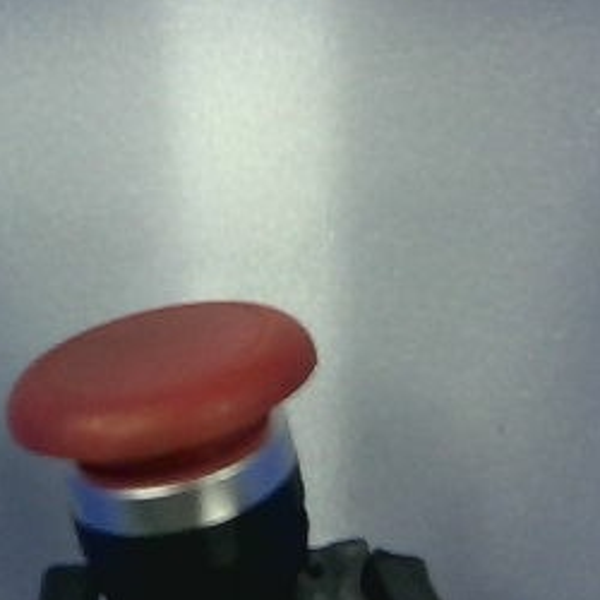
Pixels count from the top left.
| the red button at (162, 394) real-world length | 4.0 cm |
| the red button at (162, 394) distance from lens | 13.9 cm |
